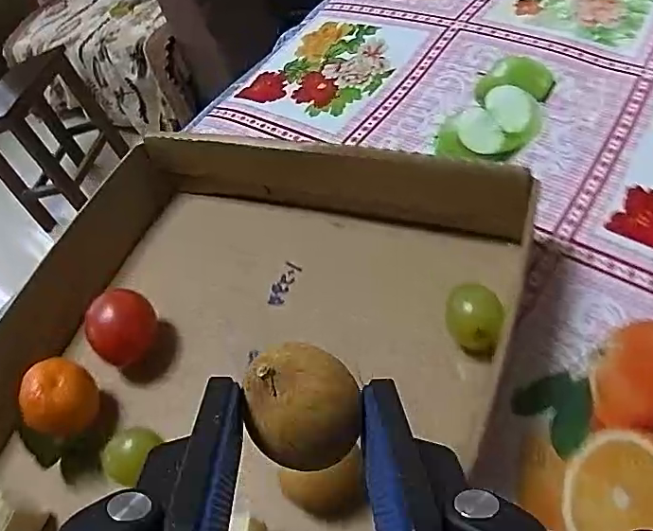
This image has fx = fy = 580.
[request] Say how far the point at (156, 78) is from the point at (492, 461). In centimetres, please.
[reply] It's about 158.2 centimeters.
[request] Say how far the point at (93, 151) is from the point at (583, 265). In centimetres, please.
[reply] It's about 181.5 centimeters.
[request] Say how far the point at (344, 169) is from the point at (251, 176). In centimetres, please.
[reply] It's about 5.4 centimeters.
[request] How far is the point at (93, 151) from where the picture was taken (centimetres)?
[reply] Depth: 177.1 centimeters.
[request] Give the depth of the point at (251, 176) relative to the camera. In centimetres, please.
[reply] Roughly 27.8 centimeters from the viewpoint.
[request] Which sits in front relative to the camera, the point at (492, 461) or the point at (344, 169)?
[reply] The point at (492, 461) is the nearer one.
[request] Find the distance between the point at (156, 78) and the camera. In centimetres, please.
[reply] That's 154.7 centimeters.
